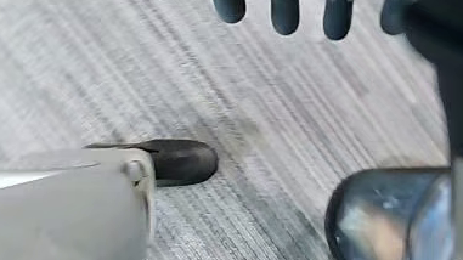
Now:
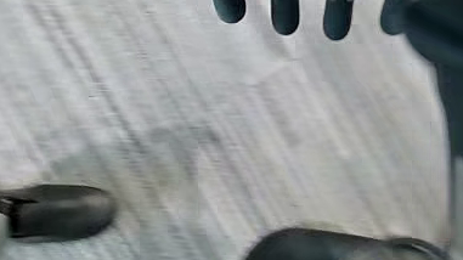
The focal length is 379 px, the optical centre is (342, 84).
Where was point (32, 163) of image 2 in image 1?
[147, 122]
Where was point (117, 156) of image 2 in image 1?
[211, 112]
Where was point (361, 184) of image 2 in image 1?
[429, 124]
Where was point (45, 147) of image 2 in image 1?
[154, 108]
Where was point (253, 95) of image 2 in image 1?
[319, 50]
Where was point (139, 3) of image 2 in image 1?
out of view
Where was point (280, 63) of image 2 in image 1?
hidden
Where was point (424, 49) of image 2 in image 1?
on the gripper
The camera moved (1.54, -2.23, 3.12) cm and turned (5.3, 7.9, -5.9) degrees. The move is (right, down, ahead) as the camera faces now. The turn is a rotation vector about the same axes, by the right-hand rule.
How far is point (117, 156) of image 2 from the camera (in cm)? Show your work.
Match in image 1: (211, 112)
Lens distortion: small
Without the rotation = (211, 112) rotated by (-5.3, -7.9, 5.9) degrees = (143, 133)
Shift in x = 143 - 117 = 26 px
Pixels from centre = 143 - 342 = -199 px
Depth = (focal length * move right - pixels from centre * move ahead) / shift = (379 * 1.54 - (-199) * 3.12) / 26 = (583.66 - (-620.88)) / 26 = 1204.54 / 26 = 46.3 cm
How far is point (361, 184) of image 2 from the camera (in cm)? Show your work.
Match in image 1: (429, 124)
Lens distortion: small
Without the rotation = (429, 124) rotated by (-5.3, -7.9, 5.9) degrees = (370, 165)
Shift in y = 165 - 184 = -19 px
Pixels from centre = 165 - 84 = 81 px
Depth = (focal length * move down - pixels from centre * move ahead) / shift = (379 * (-2.23) - 81 * 3.12) / (-19) = (-845.17 - 252.72) / (-19) = -1097.89 / (-19) = 57.8 cm
